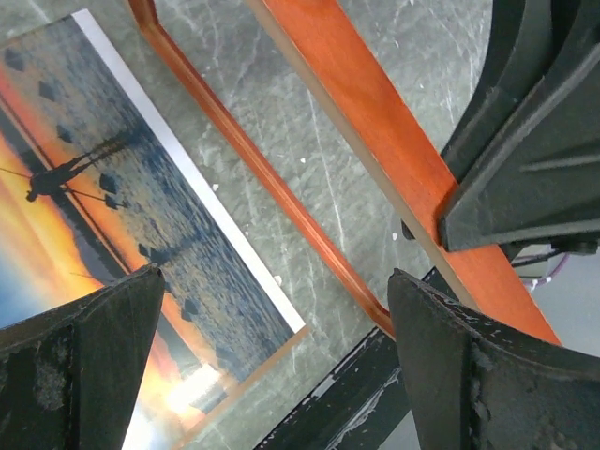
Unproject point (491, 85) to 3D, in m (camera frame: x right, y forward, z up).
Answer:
(0.075, 0.160, 0.055)

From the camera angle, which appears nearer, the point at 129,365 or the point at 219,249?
the point at 129,365

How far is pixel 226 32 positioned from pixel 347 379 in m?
0.43

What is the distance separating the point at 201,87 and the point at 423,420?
39.9cm

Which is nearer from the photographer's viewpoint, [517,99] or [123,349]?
[123,349]

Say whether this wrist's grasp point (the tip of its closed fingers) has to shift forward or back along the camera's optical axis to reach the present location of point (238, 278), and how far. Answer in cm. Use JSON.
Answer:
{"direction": "forward", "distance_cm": 28.6}

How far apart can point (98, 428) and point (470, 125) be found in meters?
0.16

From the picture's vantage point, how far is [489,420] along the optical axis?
0.07 metres

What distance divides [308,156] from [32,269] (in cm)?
30.9

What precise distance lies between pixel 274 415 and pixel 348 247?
0.21m

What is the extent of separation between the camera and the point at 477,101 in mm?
163

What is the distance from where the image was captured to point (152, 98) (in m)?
0.41

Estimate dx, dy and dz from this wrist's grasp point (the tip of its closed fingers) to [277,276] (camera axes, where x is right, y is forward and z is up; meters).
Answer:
(-0.015, 0.312, -0.040)

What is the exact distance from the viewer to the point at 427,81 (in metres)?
0.58

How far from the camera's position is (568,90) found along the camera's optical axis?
13.1 centimetres

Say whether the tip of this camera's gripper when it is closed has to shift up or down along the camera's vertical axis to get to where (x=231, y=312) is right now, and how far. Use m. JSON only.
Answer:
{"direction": "down", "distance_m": 0.075}

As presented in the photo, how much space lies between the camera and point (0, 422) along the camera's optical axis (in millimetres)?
65

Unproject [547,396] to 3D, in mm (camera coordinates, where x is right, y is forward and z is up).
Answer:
(35, 58, -24)

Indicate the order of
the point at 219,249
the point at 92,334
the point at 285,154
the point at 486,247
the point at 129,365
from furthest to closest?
1. the point at 285,154
2. the point at 219,249
3. the point at 486,247
4. the point at 129,365
5. the point at 92,334

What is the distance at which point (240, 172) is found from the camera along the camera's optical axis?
44.7 cm

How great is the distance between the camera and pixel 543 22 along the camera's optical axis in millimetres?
158

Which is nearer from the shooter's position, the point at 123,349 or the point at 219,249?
the point at 123,349

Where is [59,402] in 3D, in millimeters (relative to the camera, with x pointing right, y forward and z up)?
(-50, 82, -37)

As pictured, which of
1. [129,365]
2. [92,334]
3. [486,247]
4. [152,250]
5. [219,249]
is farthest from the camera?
[219,249]

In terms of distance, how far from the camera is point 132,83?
398 mm

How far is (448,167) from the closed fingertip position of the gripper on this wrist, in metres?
0.08

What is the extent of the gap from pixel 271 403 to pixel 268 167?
0.864 ft
